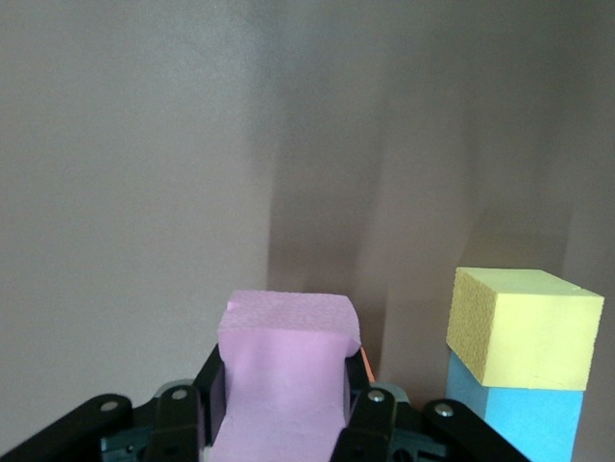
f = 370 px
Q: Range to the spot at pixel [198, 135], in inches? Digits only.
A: 9
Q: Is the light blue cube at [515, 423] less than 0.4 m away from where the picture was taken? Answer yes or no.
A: yes
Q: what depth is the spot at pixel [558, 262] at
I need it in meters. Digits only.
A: 0.27
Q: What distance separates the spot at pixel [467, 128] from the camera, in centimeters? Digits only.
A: 25
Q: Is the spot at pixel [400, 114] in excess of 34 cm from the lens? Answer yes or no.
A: no
